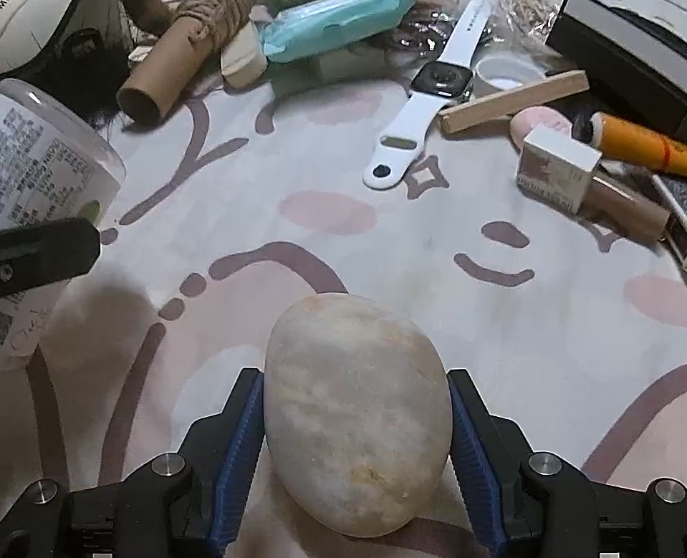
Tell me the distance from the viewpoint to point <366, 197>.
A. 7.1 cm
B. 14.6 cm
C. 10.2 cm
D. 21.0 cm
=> D. 21.0 cm
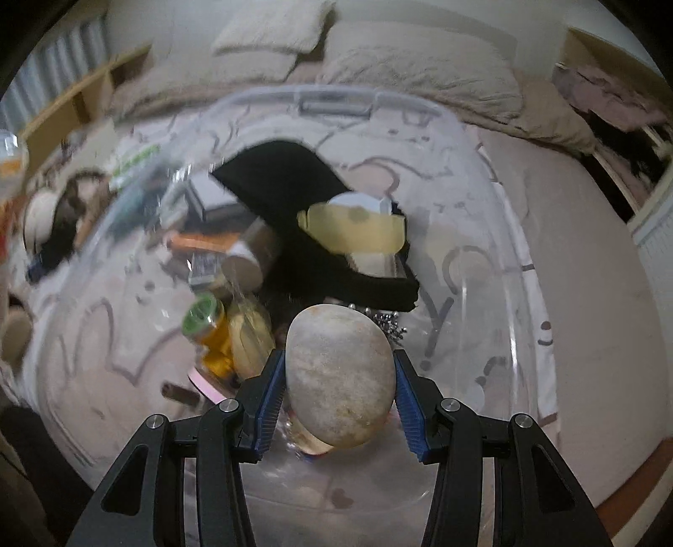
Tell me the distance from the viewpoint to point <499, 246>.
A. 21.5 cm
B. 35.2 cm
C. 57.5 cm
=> B. 35.2 cm
